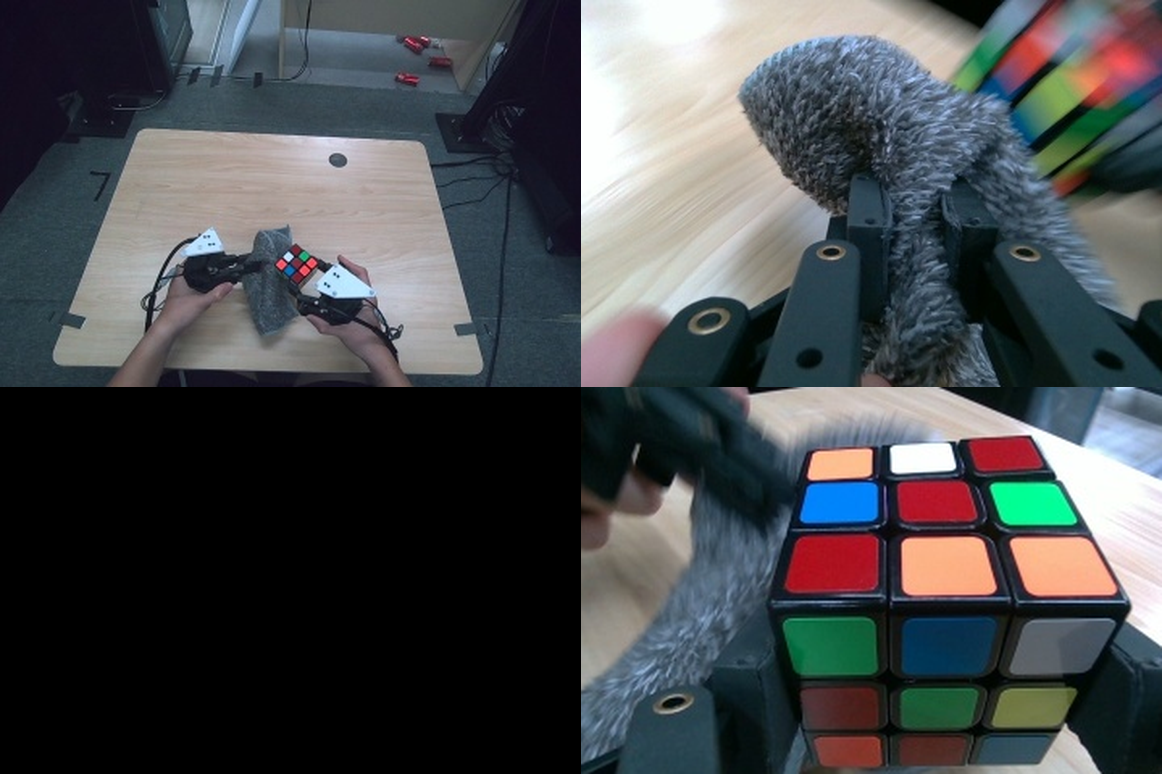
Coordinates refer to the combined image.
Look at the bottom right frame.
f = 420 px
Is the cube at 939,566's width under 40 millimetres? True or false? False.
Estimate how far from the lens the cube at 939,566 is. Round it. About 3 inches from the camera.
